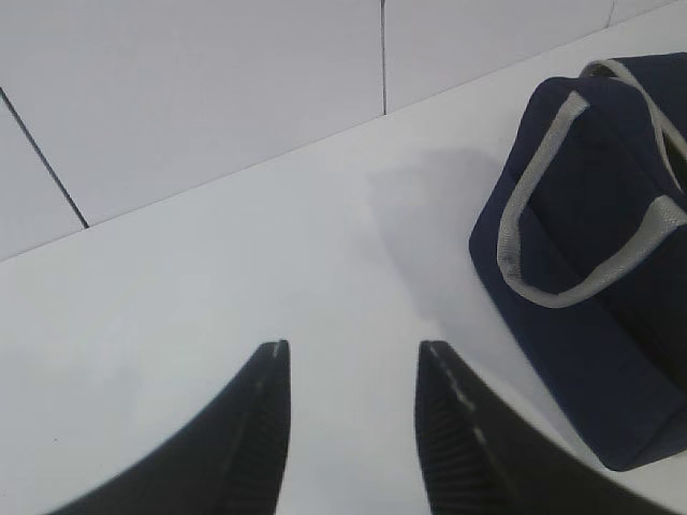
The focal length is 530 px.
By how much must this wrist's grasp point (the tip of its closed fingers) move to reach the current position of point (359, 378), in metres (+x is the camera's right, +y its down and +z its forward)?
(0.011, 0.086, 0.343)

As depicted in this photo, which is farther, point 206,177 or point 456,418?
point 206,177

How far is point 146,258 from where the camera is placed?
576mm

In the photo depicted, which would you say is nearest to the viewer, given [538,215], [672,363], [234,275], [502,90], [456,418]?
[456,418]

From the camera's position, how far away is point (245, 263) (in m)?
0.559

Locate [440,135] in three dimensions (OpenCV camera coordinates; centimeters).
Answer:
(12.3, -13.3, 67.2)

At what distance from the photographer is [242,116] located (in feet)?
1.982

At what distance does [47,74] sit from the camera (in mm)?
479

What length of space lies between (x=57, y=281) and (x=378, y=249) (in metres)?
0.342

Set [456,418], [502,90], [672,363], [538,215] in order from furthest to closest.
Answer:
[502,90]
[538,215]
[672,363]
[456,418]

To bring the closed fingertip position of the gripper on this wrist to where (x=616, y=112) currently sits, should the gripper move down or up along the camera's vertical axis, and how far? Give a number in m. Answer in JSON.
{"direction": "up", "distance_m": 0.115}

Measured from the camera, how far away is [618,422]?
356mm

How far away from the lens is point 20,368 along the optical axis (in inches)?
19.62

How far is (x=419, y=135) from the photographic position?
0.676m

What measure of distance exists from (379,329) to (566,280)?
0.592 ft

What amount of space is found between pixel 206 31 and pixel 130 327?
0.299 meters

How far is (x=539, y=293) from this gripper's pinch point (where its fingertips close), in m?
0.272

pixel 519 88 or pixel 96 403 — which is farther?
pixel 519 88

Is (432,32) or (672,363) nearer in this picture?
(672,363)

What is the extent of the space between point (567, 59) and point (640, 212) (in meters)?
0.540

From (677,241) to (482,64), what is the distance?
20.35 inches

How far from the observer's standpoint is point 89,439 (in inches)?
17.61

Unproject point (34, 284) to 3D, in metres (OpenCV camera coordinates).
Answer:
(-0.327, 0.047, 0.564)

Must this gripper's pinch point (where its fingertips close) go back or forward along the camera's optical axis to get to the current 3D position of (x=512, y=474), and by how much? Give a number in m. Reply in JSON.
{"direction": "back", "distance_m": 0.051}

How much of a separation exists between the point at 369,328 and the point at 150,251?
262mm

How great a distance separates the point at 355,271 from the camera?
539 millimetres

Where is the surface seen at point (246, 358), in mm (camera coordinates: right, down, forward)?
(-89, 109, 485)
